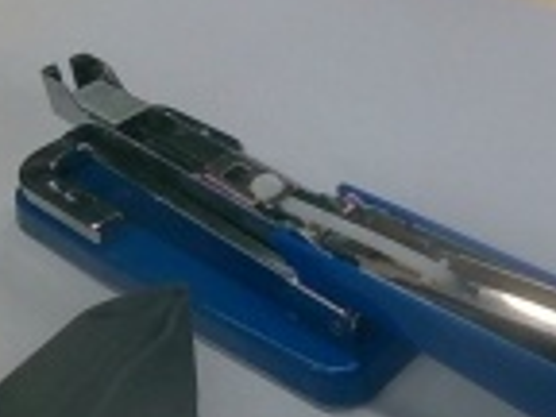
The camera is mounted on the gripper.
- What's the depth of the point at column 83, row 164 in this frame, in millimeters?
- ~252 millimeters
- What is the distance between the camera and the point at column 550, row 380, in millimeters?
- ~151 millimeters
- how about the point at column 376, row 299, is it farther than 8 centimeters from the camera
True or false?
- True
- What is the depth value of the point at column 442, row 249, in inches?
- ~7.1 inches
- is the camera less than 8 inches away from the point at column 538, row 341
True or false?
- True
